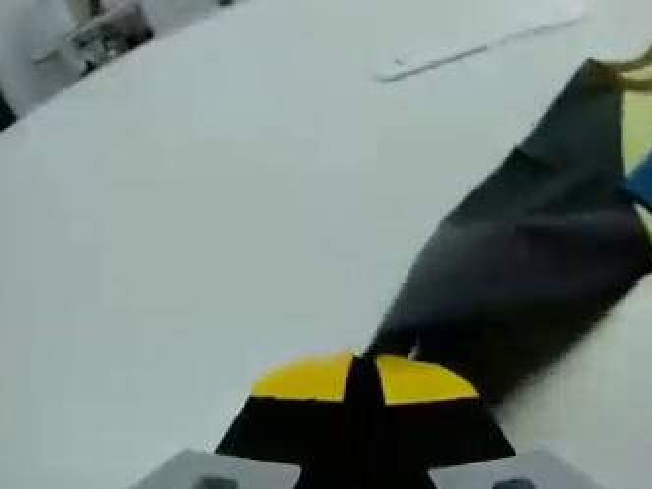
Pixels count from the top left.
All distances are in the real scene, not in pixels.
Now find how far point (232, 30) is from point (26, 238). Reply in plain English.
Best guess: 50.4 centimeters.
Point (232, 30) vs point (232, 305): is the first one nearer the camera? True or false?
false
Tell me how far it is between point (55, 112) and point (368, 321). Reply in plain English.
Just about 88.0 centimeters.
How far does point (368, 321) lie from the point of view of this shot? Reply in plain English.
That's 24.0 centimeters.
